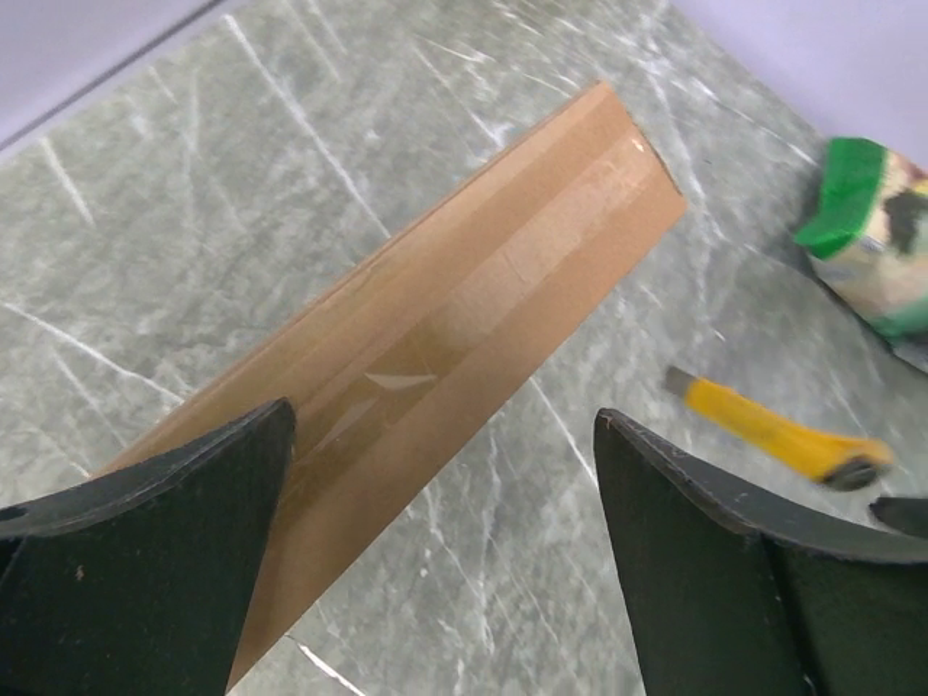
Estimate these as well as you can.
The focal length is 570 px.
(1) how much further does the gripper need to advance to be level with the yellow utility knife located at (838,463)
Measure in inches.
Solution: Looks like 2.3 in.
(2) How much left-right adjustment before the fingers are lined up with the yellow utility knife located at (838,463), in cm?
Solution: Around 19.6 cm right.
